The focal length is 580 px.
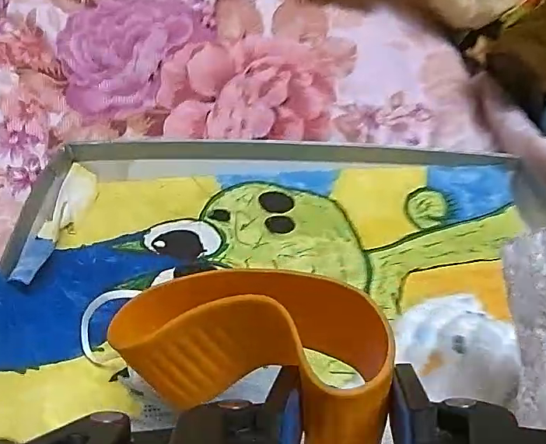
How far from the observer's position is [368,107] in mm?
504

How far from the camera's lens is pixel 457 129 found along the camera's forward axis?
50.9 cm

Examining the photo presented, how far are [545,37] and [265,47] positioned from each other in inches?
9.60

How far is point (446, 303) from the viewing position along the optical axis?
0.316m

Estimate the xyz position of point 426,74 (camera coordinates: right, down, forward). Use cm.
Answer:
(14.7, -14.5, 54.1)

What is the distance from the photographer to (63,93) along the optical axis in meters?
0.459

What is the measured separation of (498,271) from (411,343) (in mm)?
135

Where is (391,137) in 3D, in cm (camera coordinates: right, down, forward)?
(10.3, -7.5, 50.2)

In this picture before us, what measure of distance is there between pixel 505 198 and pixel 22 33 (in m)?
0.432

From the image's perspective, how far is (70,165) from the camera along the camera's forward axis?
1.371ft

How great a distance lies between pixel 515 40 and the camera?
0.467m

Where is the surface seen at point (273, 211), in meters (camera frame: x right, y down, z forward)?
(0.000, -0.008, 0.417)

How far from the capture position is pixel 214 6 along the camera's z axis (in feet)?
1.649

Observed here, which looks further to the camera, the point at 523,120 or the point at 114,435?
the point at 523,120

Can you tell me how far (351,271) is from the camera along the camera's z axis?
37.2 cm

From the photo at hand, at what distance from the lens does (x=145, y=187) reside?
427 mm

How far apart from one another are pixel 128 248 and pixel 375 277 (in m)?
0.164

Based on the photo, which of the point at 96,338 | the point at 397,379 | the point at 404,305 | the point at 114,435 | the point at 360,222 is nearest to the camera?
the point at 114,435

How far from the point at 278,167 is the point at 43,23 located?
24.9 centimetres

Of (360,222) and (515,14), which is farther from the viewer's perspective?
(515,14)

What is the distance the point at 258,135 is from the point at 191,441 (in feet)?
1.323

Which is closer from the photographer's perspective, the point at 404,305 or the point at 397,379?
the point at 397,379

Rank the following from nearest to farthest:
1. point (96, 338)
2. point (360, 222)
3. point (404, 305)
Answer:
point (96, 338) < point (404, 305) < point (360, 222)
